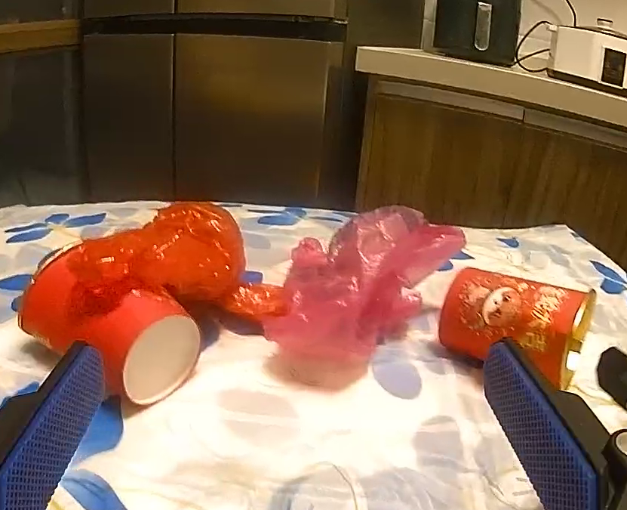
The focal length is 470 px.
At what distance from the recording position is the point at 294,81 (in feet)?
2.683

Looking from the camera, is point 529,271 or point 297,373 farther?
point 529,271

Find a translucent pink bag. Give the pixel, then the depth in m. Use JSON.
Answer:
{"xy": [356, 284], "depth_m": 0.231}

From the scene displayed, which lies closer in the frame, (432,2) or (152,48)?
(152,48)

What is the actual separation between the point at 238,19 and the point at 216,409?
79.6 cm

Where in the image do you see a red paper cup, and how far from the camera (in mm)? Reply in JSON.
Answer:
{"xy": [115, 322], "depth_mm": 201}

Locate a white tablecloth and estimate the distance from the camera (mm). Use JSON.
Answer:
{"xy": [296, 480], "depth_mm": 192}

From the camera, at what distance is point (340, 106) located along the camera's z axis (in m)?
0.862

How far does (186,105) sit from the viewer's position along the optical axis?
0.935 meters

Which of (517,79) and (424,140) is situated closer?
(517,79)

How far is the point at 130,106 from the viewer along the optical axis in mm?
1012

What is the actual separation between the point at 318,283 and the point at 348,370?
5.9 cm

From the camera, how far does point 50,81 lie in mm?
1056

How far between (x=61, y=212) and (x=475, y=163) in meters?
0.733

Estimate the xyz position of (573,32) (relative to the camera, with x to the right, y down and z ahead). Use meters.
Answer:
(0.621, -0.508, 0.884)

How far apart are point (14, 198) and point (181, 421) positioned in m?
1.183

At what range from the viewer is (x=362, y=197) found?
3.282 ft

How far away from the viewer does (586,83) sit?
0.889 meters

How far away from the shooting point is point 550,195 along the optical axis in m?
0.817

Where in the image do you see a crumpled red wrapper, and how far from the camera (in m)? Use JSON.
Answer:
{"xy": [175, 246], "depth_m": 0.237}

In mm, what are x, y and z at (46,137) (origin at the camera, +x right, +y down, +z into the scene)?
(-742, -317, 1115)
